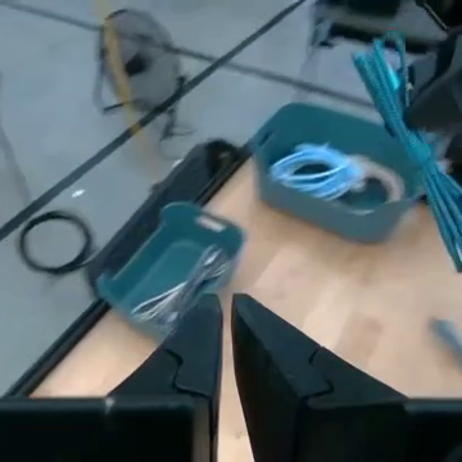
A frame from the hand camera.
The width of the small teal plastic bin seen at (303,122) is 0.282 meters.
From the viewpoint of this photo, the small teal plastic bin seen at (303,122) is 0.783 meters away.
